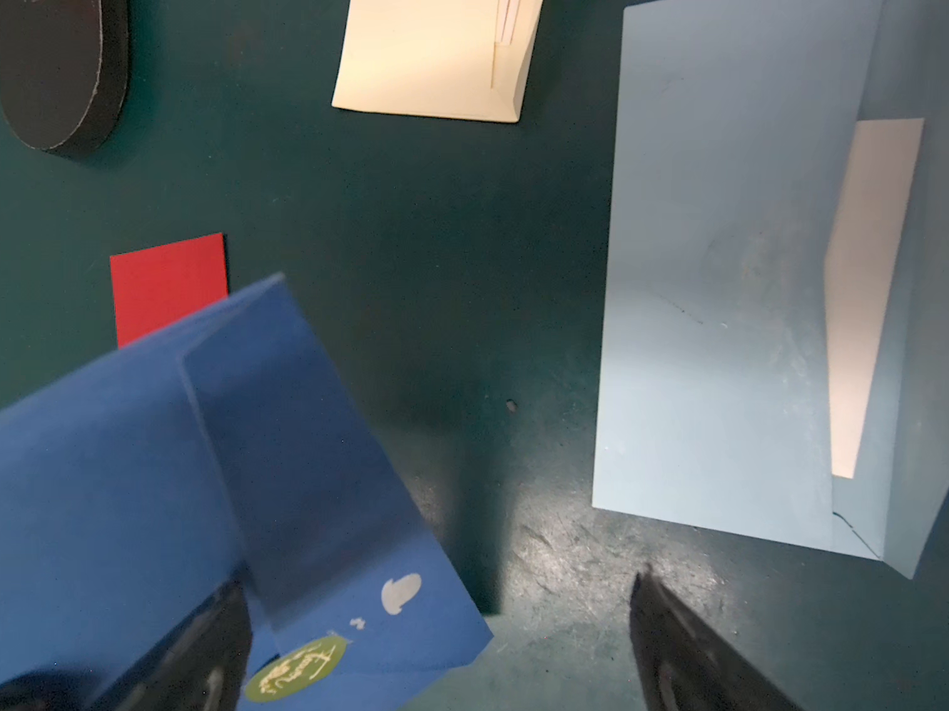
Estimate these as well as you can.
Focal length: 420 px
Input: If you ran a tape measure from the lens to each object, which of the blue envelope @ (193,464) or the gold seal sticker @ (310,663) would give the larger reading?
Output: The gold seal sticker
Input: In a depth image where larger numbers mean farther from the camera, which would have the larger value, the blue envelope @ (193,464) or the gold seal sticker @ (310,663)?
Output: The gold seal sticker
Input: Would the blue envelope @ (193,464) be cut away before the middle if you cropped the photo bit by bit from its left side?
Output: Yes
